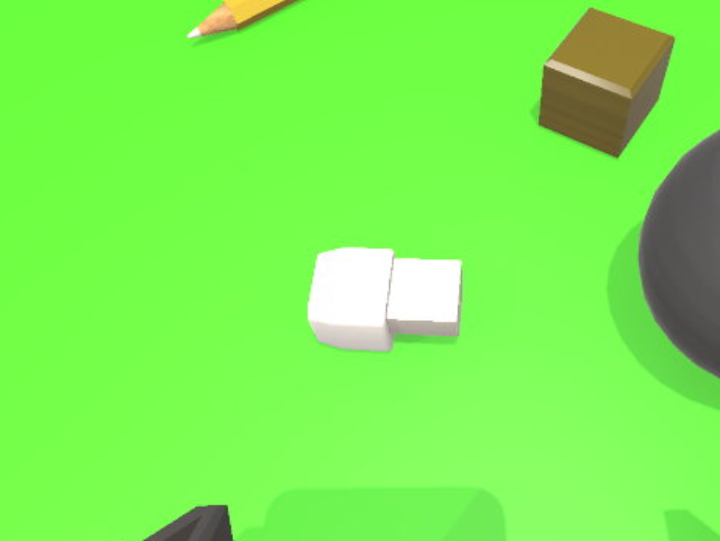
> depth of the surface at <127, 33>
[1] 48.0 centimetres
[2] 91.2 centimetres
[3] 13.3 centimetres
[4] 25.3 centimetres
[4] 25.3 centimetres
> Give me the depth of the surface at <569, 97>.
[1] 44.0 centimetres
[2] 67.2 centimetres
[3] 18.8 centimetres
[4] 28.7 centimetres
[3] 18.8 centimetres
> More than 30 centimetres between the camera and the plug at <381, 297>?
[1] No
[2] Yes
[1] No
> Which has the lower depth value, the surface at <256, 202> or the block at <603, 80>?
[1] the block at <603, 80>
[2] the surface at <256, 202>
[1] the block at <603, 80>
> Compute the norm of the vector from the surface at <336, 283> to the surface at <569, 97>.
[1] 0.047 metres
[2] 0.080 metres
[2] 0.080 metres
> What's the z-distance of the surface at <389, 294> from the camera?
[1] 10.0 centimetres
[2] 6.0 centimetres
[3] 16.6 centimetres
[3] 16.6 centimetres
